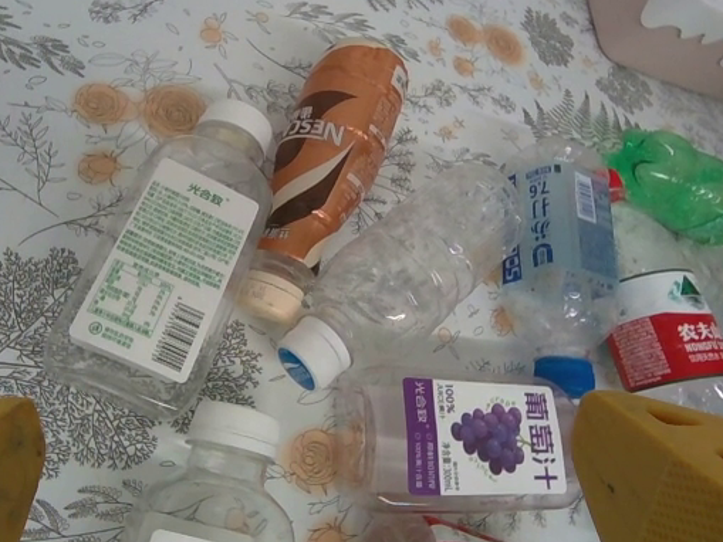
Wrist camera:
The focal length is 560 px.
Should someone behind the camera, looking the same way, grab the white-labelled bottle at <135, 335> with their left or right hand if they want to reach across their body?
right
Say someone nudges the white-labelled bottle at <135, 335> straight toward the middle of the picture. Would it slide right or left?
right
